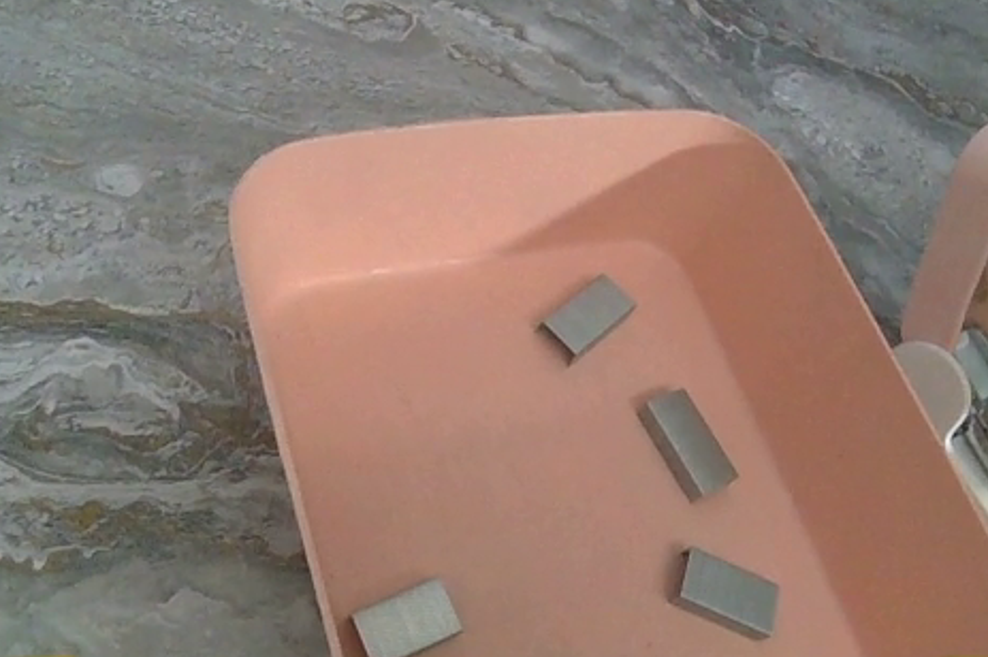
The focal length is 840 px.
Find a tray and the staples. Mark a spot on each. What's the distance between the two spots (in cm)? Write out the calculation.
Tray: pixel (442, 414), depth ≈ 19.5 cm
Staples: pixel (728, 594), depth ≈ 18.9 cm
Gap in the image plane ≈ 7.6 cm
Depth gap = 19.5 − 18.9 = 0.6 cm
Distance = √(gap in the image plane² + depth gap²) = √(7.6² + 0.6²) = 7.6 cm
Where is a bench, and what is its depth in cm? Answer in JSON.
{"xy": [16, 135], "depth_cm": 20.0}
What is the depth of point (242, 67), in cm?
22.7
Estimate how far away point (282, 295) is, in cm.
19.6
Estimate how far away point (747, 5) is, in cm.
30.0
